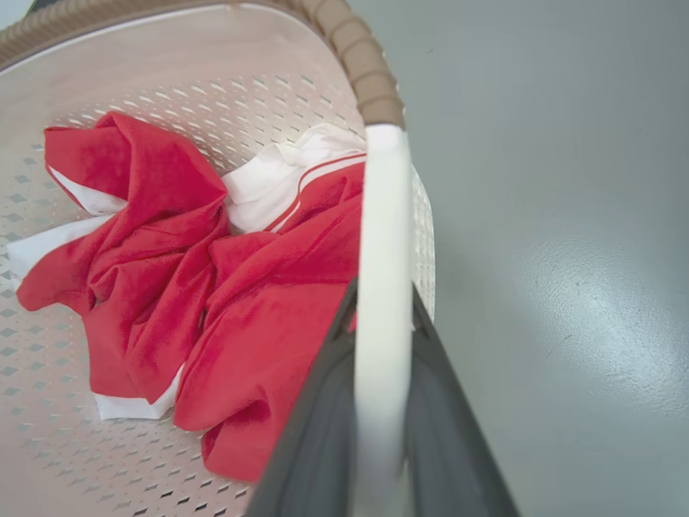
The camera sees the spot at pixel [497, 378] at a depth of 23.7 cm.
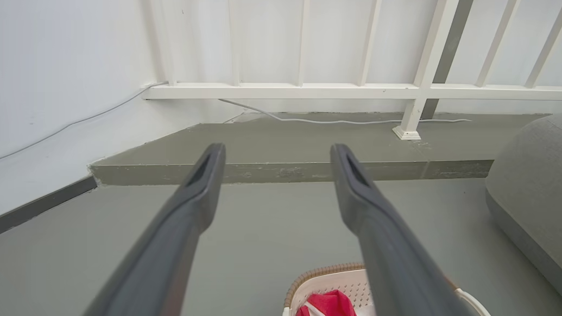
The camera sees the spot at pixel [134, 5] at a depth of 60.4 cm.
